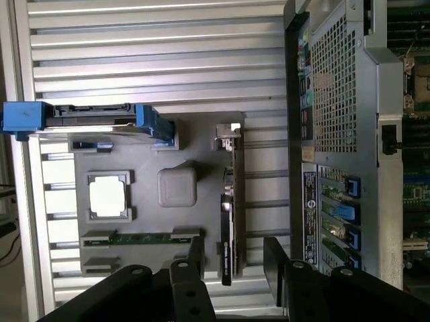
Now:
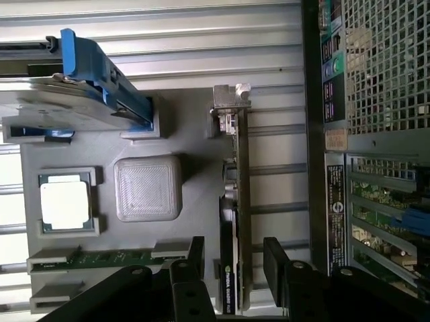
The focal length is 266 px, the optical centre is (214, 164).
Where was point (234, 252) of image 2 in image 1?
[230, 232]
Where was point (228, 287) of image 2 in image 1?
[225, 257]
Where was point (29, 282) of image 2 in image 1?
[78, 256]
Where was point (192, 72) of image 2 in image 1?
[202, 100]
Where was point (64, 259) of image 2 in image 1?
[107, 238]
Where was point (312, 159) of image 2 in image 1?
[291, 167]
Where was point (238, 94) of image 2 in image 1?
[232, 130]
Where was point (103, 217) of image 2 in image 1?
[134, 208]
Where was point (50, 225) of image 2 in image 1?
[95, 213]
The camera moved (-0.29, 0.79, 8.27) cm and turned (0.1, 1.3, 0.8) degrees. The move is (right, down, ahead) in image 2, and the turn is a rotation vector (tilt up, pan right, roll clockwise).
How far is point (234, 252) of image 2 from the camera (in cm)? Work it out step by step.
Same point in image 1: (230, 232)
Lens distortion: small
Corrected for the turn = (230, 232) rotated by (-0.1, -1.3, -0.8) degrees = (225, 232)
Disparity in y = 232 - 252 = -20 px
Pixels from centre = 232 - 164 = 68 px
Depth = (focal length · move down - pixels from centre · move ahead) / disparity = (266 · 0.79 - 68 · 8.27) / (-20) = (210.14 - 562.36) / (-20) = -352.22 / (-20) = 17.6 cm
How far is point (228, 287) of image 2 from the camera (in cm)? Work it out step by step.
Same point in image 1: (225, 257)
Lens distortion: small
Corrected for the turn = (225, 257) rotated by (-0.1, -1.3, -0.8) degrees = (220, 257)
Disparity in y = 257 - 287 = -30 px
Pixels from centre = 257 - 164 = 93 px
Depth = (focal length · move down - pixels from centre · move ahead) / disparity = (266 · 0.79 - 93 · 8.27) / (-30) = (210.14 - 769.11) / (-30) = -558.97 / (-30) = 18.6 cm
